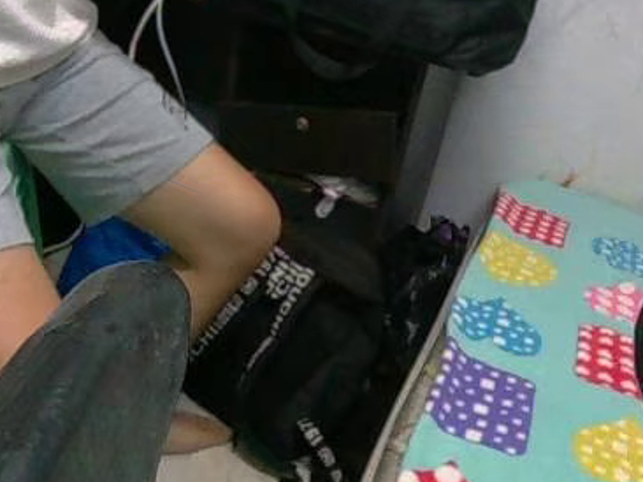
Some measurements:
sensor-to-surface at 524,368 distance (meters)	0.80
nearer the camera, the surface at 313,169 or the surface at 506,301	surface at 506,301
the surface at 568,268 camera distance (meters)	1.05
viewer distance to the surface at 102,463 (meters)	0.07
